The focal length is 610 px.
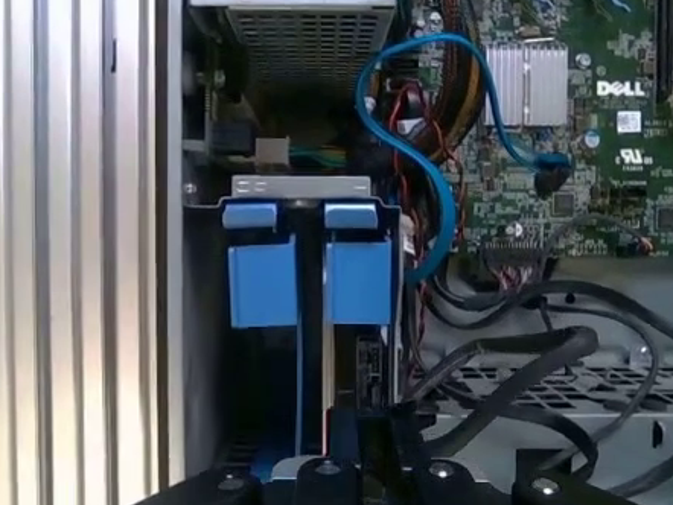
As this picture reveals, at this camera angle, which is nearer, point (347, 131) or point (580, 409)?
point (580, 409)

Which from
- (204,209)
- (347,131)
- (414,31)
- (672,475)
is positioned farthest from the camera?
(347,131)

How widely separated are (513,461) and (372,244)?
4.97 inches

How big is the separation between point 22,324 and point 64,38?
0.162m

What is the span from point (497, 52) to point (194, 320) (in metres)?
0.219

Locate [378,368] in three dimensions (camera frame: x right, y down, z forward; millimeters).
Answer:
(14, 38, 198)

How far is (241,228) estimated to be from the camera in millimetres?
189

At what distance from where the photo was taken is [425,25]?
29.6cm

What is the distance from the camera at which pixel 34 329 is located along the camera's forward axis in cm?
33.1

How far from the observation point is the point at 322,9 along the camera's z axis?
18.0 centimetres

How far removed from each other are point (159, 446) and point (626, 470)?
0.778 feet

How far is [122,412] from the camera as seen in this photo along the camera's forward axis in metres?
0.335

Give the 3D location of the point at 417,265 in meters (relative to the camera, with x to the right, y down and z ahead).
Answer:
(0.035, 0.006, 0.264)

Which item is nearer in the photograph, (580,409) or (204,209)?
(204,209)

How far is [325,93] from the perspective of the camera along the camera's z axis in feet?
0.960

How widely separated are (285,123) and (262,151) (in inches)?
3.30

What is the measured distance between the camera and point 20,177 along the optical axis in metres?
0.328

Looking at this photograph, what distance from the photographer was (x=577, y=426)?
23.6 centimetres

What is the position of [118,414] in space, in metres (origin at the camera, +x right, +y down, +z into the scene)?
(-0.123, 0.091, 0.335)

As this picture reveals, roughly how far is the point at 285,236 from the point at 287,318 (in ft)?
0.087

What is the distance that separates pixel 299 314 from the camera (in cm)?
19.6

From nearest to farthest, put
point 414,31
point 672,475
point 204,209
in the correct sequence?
point 204,209 → point 672,475 → point 414,31

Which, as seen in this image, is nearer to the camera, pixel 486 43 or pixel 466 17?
pixel 466 17
